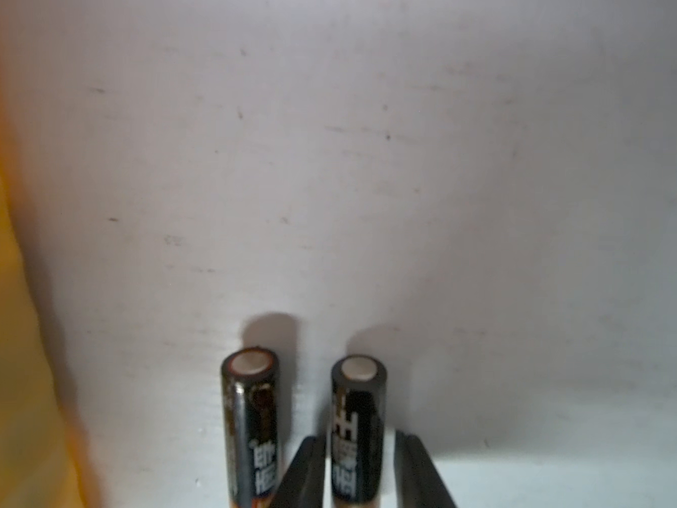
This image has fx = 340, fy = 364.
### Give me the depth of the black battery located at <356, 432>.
around 8.0 cm

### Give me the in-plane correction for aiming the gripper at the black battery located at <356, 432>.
right by 0.0 cm / up by 1.9 cm

